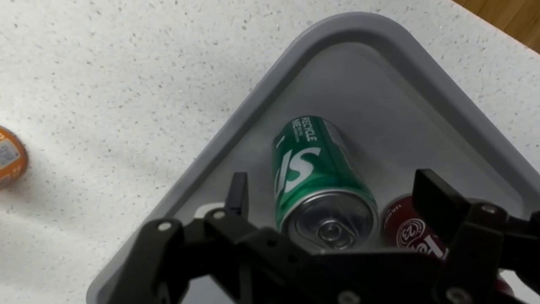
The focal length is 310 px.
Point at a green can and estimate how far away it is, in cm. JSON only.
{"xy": [327, 218], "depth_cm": 16.4}
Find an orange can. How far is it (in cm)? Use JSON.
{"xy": [14, 156], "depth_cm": 24.8}
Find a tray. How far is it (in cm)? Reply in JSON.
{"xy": [355, 75], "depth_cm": 23.3}
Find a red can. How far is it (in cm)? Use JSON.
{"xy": [407, 233], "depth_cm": 25.1}
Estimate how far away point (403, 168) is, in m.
0.271
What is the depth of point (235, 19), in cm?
21.7
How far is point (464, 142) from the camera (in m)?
0.260
